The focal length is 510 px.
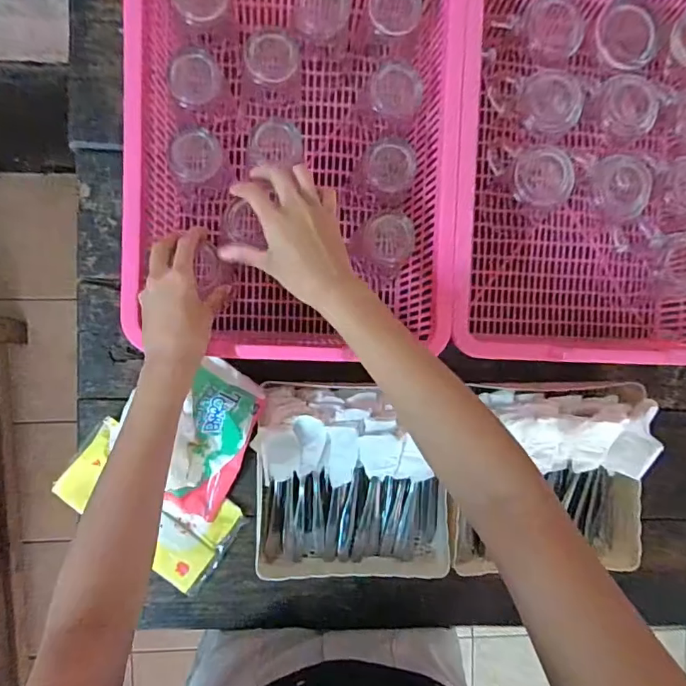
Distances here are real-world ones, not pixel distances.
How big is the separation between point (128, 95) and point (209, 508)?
41.8 centimetres

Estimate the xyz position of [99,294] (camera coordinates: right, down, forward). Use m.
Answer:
(-0.276, -0.051, 0.572)

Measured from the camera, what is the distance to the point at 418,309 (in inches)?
21.86

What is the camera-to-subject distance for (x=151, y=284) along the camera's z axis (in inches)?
17.34

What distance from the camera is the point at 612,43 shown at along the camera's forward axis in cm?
56.5

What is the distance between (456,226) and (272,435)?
0.270 m

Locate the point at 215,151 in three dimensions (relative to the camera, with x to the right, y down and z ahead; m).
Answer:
(-0.124, -0.177, 0.511)

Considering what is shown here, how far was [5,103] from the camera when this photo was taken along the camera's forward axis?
118.2cm

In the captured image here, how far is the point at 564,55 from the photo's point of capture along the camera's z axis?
1.839 feet

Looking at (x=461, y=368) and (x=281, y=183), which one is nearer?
(x=281, y=183)

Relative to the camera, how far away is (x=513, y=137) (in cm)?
60.5

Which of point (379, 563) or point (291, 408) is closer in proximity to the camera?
point (291, 408)

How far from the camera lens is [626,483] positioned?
22.62 inches

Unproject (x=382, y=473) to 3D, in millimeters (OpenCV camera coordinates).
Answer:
(41, 146, 551)

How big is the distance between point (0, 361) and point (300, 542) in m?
0.866

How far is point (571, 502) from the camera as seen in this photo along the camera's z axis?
1.929 feet

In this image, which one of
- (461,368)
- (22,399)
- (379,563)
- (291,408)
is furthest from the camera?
(22,399)

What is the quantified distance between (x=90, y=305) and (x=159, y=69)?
0.815 ft

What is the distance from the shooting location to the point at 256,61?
51.6cm

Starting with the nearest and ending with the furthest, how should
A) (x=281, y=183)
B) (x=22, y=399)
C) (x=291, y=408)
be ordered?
(x=281, y=183) → (x=291, y=408) → (x=22, y=399)

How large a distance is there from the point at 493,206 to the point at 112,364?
18.56 inches

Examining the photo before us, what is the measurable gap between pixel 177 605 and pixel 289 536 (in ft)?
0.513
